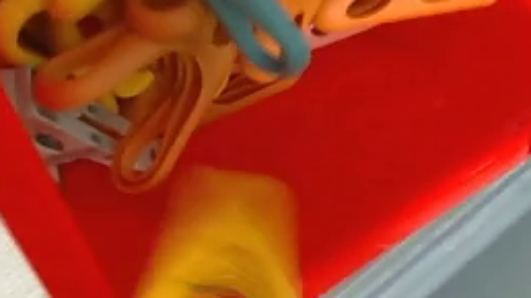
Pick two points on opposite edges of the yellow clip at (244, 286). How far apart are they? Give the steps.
Real size ≈ 3.1 cm
Edge pixels: (145, 277), (299, 291)
Apparent size = √((299 - 145)² + (291 - 277)²) = 155 px
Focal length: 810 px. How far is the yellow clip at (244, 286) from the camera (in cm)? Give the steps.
Depth = focal length × real size / apparent size = 810 × 3.1 / 155 = 16.2 cm
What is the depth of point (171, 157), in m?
0.181
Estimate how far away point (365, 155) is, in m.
0.212
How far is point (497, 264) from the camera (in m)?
0.392
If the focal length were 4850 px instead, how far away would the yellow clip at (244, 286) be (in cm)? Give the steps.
Depth = focal length × real size / apparent size = 4850 × 3.1 / 155 = 97.0 cm
